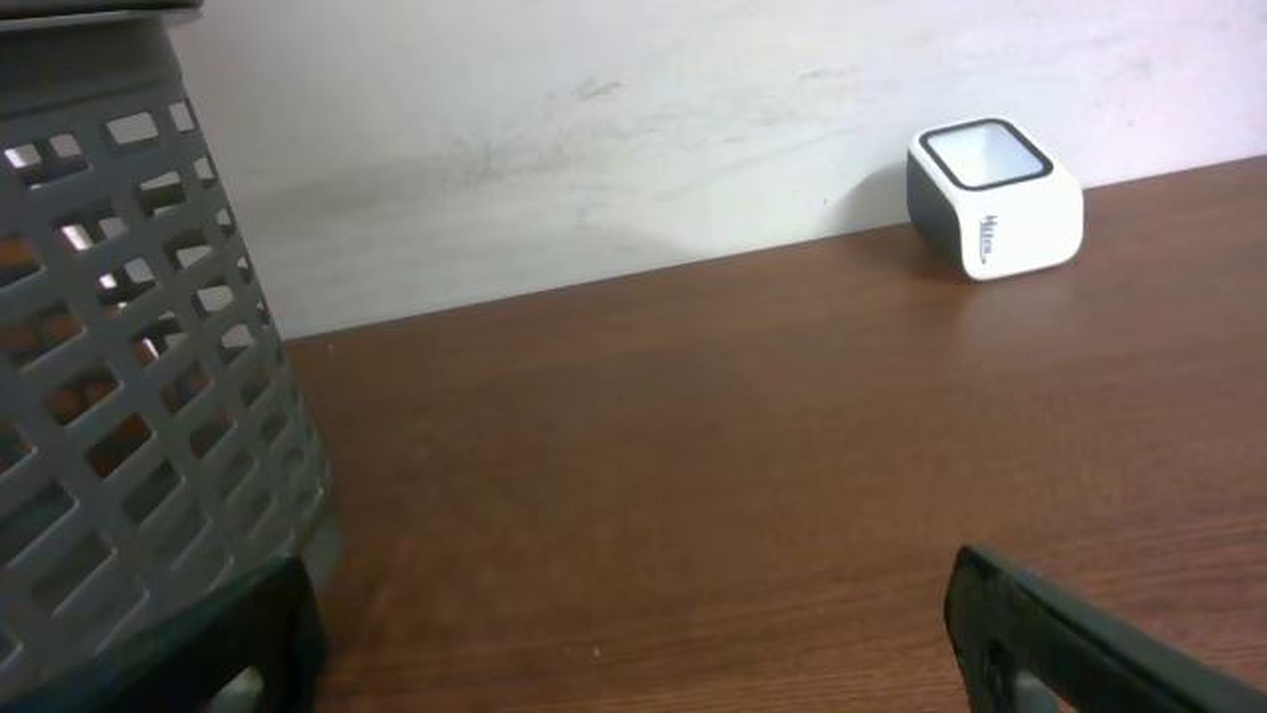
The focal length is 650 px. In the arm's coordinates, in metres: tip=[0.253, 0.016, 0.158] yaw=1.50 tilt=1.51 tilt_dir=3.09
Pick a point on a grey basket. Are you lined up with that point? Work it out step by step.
Grey basket: pixel (165, 468)
Where the gripper would land, going straight down: below the image
Error right in the image: about -0.202 m
Error up in the image: about 0.132 m
Image right, in the arm's axes = (cos(yaw), sin(yaw)) = (cos(1.50), sin(1.50)) = (0.071, 0.997)
Image up, in the arm's axes = (-sin(yaw), cos(yaw)) = (-0.997, 0.071)
Move = error right * image right + error up * image up = -0.202 * (0.071, 0.997) + 0.132 * (-0.997, 0.071) = (-0.146, -0.192) m
Target = tip + move = (0.253, 0.016) + (-0.146, -0.192) = (0.107, -0.176) m
Distance to move = sqrt((-0.146)^2 + (-0.192)^2) = 0.241 m
Lined up (within 0.02 m)? 0.241 >= 0.02, so no
